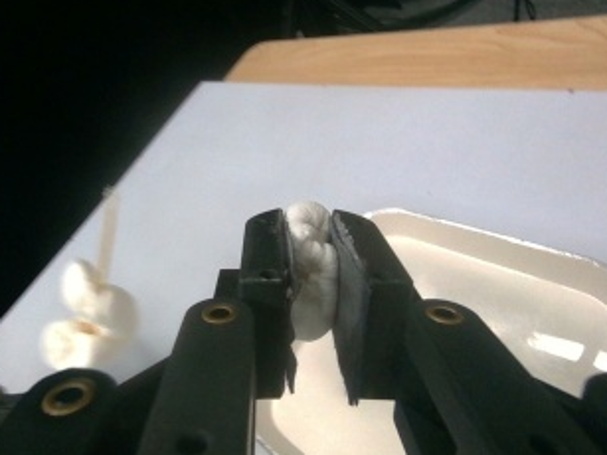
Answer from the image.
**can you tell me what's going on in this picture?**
a black robot gripper is pinching a lumpy white object above a shallow cream tray, with more white lumpy things off to the left on a pale surface.

**What distance separates the surface at [457, 230] from the camera? [meters]**
Estimated at 0.238 metres.

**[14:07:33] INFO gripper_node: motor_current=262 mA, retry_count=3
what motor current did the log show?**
262 mA

**Along the viewing direction, how far away is the point at pixel [311, 272]? [meters]**
Roughly 0.095 metres from the viewpoint.

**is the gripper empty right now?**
no, it's holding something

**Going by depth from the camera, is the surface at [515, 36] the nearer one relative to the surface at [204, 109]?**
Yep

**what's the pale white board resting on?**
a light wooden table, it looks like

**Determine the distance from the point at pixel [311, 272] to the surface at [465, 54]. [meters]**
They're about 0.339 metres apart.

